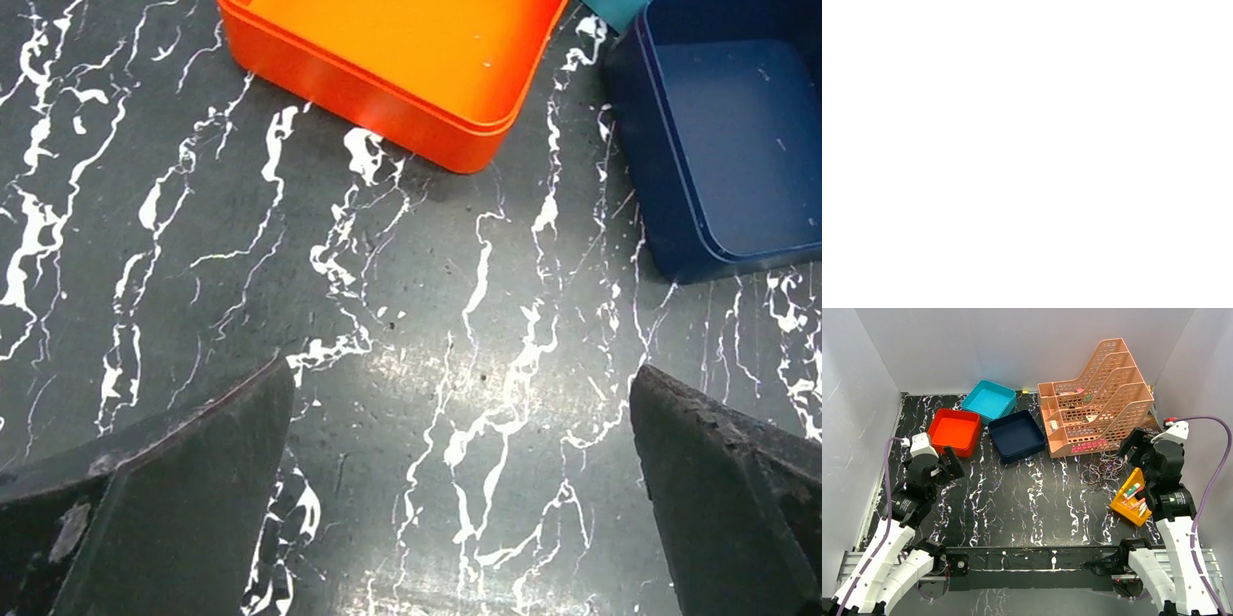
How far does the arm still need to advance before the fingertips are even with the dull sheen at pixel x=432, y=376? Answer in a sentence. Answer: The approach-axis offset between the TCP and the dull sheen at pixel x=432, y=376 is 104 mm.
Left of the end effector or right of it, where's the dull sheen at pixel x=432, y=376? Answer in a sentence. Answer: Relative to my fingers, the dull sheen at pixel x=432, y=376 is on my left.
